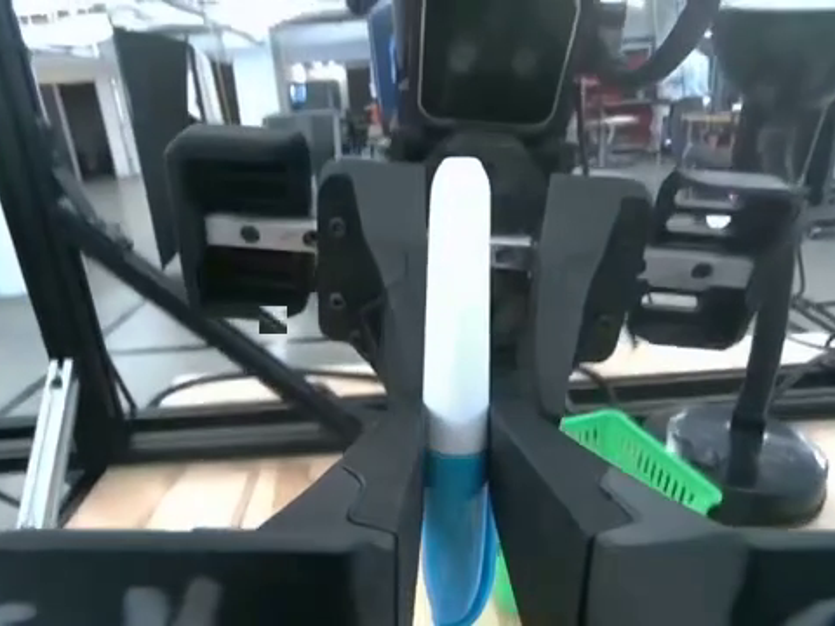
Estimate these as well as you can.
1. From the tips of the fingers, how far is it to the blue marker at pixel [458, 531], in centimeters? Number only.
2.3
